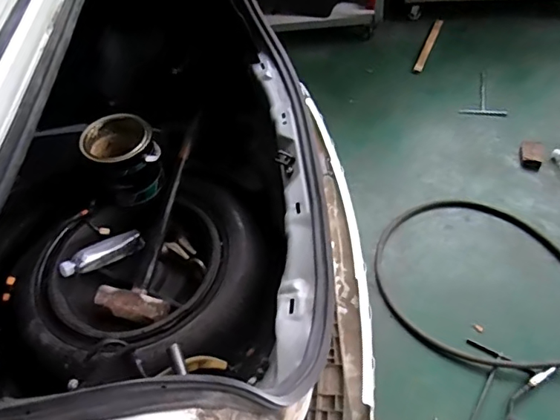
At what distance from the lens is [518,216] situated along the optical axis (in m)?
1.774

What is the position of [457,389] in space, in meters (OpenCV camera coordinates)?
(0.474, 0.480, 1.344)

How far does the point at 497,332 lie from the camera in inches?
56.58

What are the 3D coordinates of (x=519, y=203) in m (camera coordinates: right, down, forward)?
(0.861, -0.023, 1.806)

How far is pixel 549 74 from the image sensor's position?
232.3 centimetres

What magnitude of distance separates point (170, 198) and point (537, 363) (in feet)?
3.529

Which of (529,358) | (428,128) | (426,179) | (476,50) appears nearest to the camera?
(529,358)

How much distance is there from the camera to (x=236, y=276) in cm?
106.3

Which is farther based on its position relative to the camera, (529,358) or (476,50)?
(476,50)

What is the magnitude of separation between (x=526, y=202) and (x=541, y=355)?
0.623 metres

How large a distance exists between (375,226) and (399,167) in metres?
0.338

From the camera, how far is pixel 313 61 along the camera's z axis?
248.1cm

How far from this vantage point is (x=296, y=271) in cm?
83.8

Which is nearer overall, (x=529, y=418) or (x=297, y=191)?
(x=297, y=191)

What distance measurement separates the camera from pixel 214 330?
1007 mm

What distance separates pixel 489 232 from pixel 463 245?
0.115 m

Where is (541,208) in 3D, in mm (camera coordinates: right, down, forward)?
(922, -4, 1775)

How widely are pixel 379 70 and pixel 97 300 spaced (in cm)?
185.0

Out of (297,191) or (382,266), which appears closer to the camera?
(297,191)

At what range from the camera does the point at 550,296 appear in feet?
4.973

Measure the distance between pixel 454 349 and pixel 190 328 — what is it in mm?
827

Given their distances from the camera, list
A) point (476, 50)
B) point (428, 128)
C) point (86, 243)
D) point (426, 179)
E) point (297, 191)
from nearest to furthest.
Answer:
1. point (297, 191)
2. point (86, 243)
3. point (426, 179)
4. point (428, 128)
5. point (476, 50)

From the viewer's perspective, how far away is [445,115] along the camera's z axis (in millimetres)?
2208
